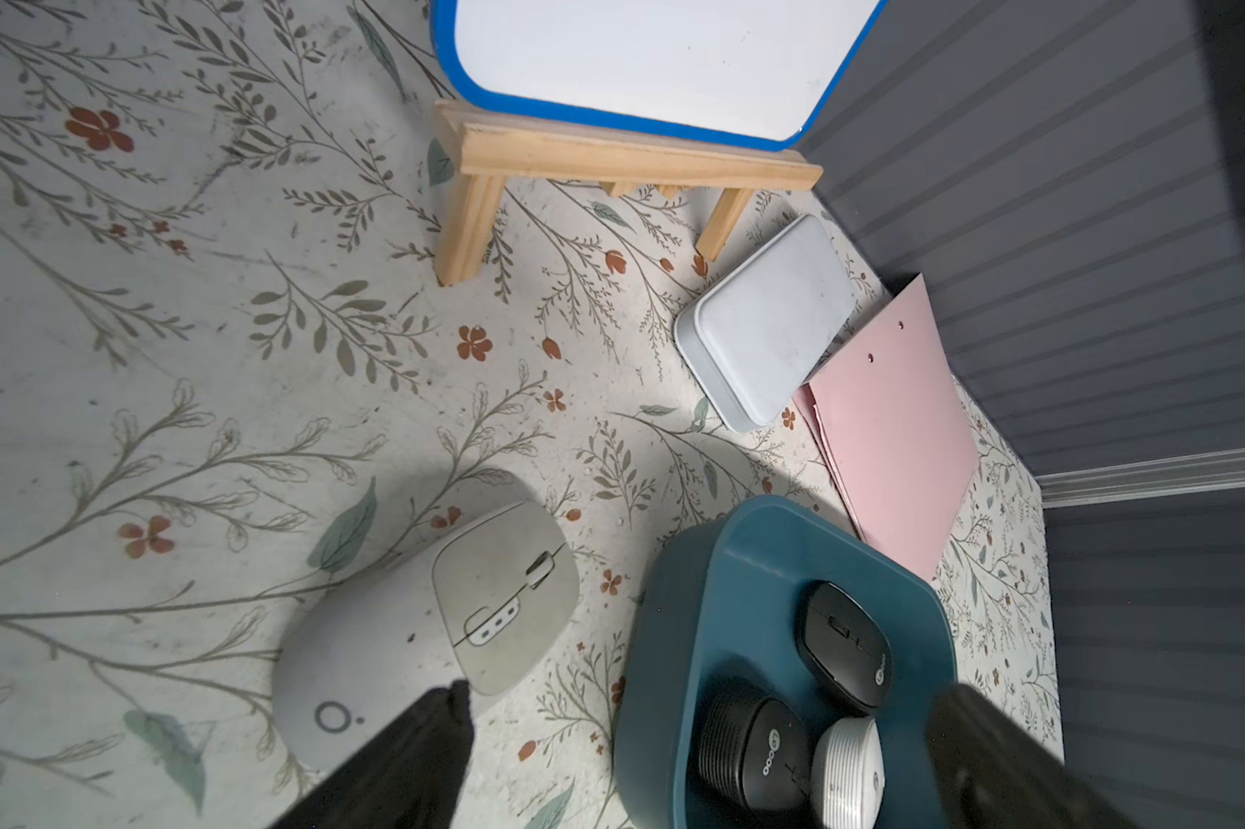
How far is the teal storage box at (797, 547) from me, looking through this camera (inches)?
That's 11.9 inches.
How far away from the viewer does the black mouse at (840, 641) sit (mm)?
It's 330 millimetres away.
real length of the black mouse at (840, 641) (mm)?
It measures roughly 90 millimetres.
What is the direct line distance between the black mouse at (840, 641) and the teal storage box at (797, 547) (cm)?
~7.9 centimetres
